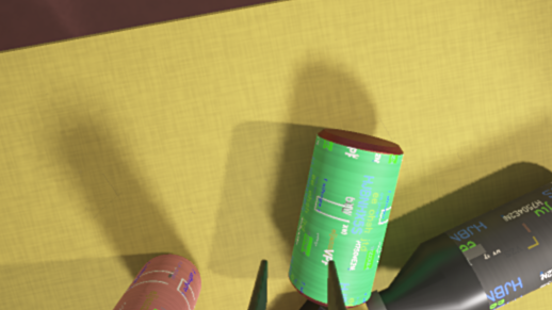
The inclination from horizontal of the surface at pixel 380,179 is 23°.
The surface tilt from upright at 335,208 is 64°.
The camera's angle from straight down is 12°.
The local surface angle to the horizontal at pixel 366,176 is 2°.
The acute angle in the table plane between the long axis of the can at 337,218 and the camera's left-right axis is 79°.
